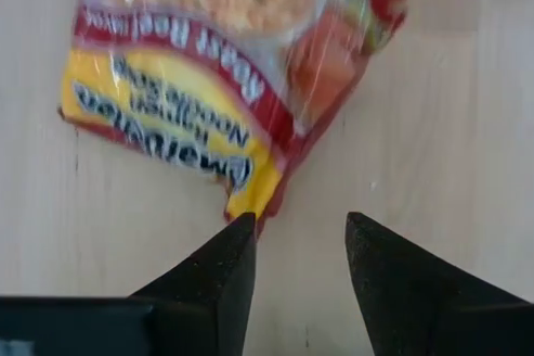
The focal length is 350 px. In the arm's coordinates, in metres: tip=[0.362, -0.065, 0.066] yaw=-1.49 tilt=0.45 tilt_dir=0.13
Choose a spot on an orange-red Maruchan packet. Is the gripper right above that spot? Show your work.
Orange-red Maruchan packet: at (222, 50)
Where the gripper would land: (291, 214)
Gap right in the picture ≈ -0.028 m
Gap up in the picture ≈ 0.065 m
Picture right, in the arm's axes = (cos(yaw), sin(yaw)) = (cos(-1.49), sin(-1.49)) = (0.081, -0.997)
Picture up, in the arm's axes = (-sin(yaw), cos(yaw)) = (0.997, 0.081)
Move = gap right × picture right + gap up × picture up = -0.028 × (0.081, -0.997) + 0.065 × (0.997, 0.081) = (0.063, 0.033) m
New position = tip + move = (0.362, -0.065) + (0.063, 0.033) = (0.425, -0.032) m
Length of the move = √(0.063² + 0.033²) = 0.071 m
Lined up (within 0.02 m)? 0.071 ≥ 0.02, so no
